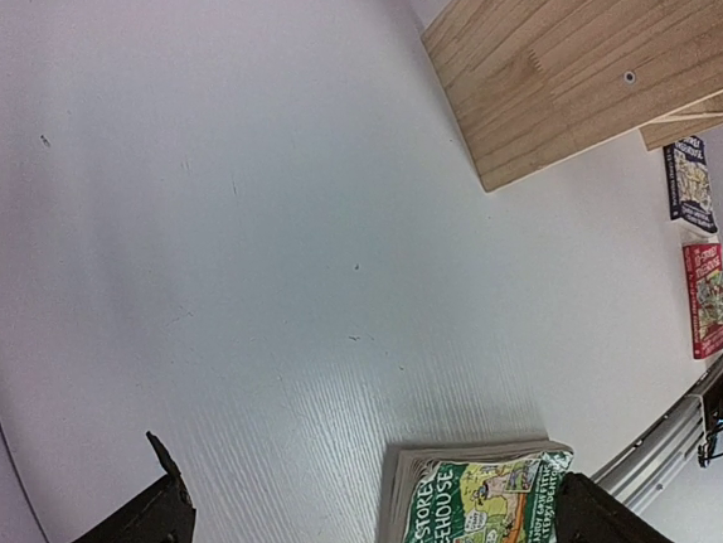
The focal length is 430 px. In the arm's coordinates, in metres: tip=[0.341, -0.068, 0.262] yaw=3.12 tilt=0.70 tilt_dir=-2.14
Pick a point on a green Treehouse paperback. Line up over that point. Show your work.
Green Treehouse paperback: pixel (471, 508)
Where the gripper would land: (250, 392)
Gap right in the picture: about 0.197 m
Gap up in the picture: about -0.120 m
Picture right, in the arm's axes = (cos(yaw), sin(yaw)) = (cos(3.12), sin(3.12)) = (-1.000, 0.022)
Picture up, in the arm's axes = (-sin(yaw), cos(yaw)) = (-0.022, -1.000)
Move = gap right * picture right + gap up * picture up = 0.197 * (-1.000, 0.022) + (-0.120) * (-0.022, -1.000) = (-0.194, 0.124) m
Target = tip + move = (0.341, -0.068) + (-0.194, 0.124) = (0.147, 0.056) m
Distance to move = sqrt((-0.194)^2 + 0.124^2) = 0.230 m
Lined up already (within 0.02 m)? 0.230 >= 0.02, so no
